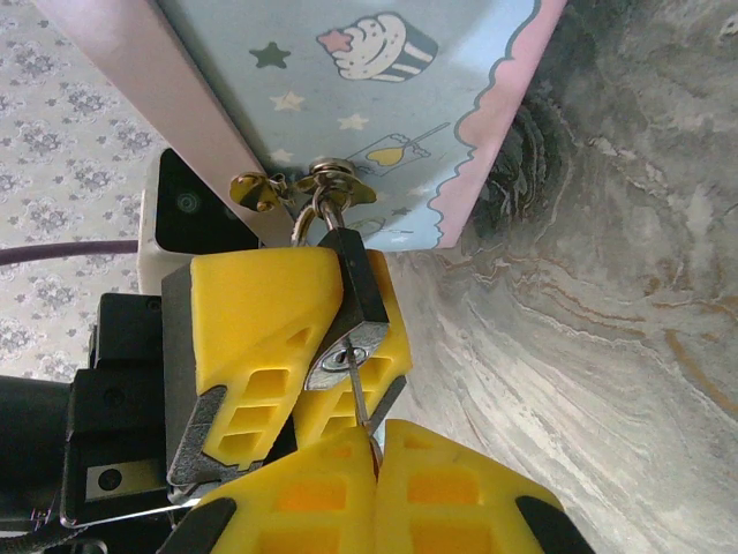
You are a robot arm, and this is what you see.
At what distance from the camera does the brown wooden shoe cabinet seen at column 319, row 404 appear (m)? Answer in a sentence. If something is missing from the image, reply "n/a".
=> n/a
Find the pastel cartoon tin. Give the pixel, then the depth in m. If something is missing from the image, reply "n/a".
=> column 381, row 104, 0.093m
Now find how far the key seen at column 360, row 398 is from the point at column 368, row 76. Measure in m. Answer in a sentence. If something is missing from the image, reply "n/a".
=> distance from the point at column 368, row 76 to the key seen at column 360, row 398 is roughly 0.064m
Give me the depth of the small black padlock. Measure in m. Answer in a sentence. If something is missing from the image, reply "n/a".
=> The small black padlock sits 0.092m from the camera.
